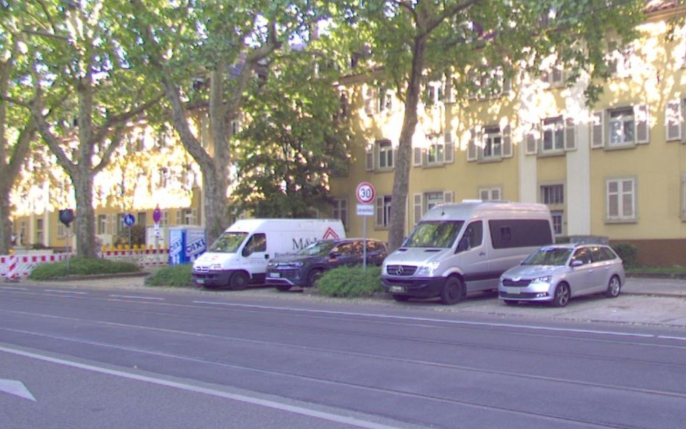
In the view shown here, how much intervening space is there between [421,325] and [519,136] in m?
21.1

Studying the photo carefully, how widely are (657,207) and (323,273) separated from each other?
1397 cm

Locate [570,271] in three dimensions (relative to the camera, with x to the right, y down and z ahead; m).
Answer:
(5.44, 1.34, 17.11)

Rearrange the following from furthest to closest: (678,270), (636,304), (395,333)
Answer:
(678,270)
(636,304)
(395,333)

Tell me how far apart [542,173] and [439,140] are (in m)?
6.69

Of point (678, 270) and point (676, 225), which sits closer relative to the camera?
point (678, 270)

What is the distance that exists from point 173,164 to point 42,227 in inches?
836

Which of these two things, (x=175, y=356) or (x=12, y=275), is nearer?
(x=175, y=356)

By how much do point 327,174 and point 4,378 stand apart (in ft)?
98.0

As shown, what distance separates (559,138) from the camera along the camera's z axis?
103 ft

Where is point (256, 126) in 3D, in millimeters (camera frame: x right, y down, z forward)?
(-4410, -4558, 40878)

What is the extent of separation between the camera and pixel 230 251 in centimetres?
2530

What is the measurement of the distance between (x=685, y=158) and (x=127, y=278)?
25.3 m

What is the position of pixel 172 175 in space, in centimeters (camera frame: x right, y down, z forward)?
(-1138, -256, 5378)

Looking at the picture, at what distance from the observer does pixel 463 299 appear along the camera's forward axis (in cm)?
1866

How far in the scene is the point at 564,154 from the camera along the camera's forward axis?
3067 centimetres

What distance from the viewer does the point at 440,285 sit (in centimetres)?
1777

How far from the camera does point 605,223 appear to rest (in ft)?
95.7

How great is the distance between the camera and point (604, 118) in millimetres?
29370

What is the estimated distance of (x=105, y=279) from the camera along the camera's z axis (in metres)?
35.8

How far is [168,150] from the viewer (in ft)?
178

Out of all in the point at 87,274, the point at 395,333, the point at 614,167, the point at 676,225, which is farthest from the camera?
the point at 87,274

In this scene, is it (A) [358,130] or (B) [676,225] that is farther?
(A) [358,130]
